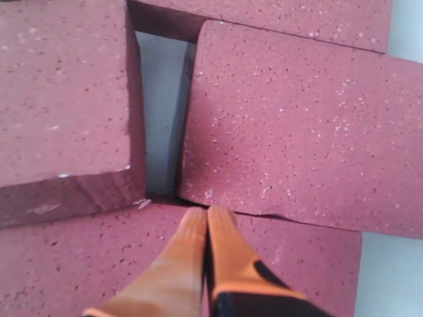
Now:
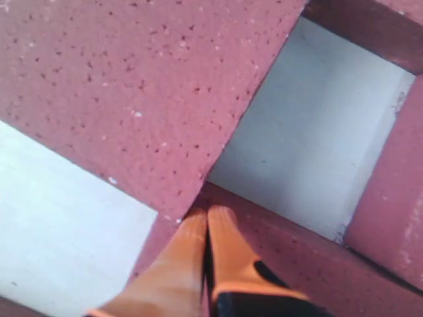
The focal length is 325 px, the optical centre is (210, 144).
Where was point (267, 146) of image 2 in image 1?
hidden
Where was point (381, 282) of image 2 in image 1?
[173, 211]
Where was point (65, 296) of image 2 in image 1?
out of view
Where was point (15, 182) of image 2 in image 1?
out of view
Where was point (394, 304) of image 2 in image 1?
hidden
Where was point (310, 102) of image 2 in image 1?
hidden
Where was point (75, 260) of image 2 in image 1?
out of view
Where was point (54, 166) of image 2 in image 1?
out of view
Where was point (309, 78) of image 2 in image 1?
hidden
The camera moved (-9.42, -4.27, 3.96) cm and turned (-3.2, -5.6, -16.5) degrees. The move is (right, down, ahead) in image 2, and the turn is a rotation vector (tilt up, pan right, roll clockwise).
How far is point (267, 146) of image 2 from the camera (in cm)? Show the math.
In image 1: hidden, so can't triangulate
Depth ≈ 20.2 cm
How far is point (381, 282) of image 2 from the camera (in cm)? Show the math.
In image 1: (173, 211)
Lens distortion: small
Without the rotation = (173, 211) rotated by (3.2, 5.6, 16.5) degrees = (190, 184)
Disparity in x = 190 - 381 = -191 px
Pixels from centre = 190 - 210 = -20 px
Depth = (focal length × move right - pixels from centre × move ahead) / disparity = (325 × (-9.42) - (-20) × 3.96) / (-191) = (-3061.5 - (-79.2)) / (-191) = -2982.3 / (-191) = 15.6 cm
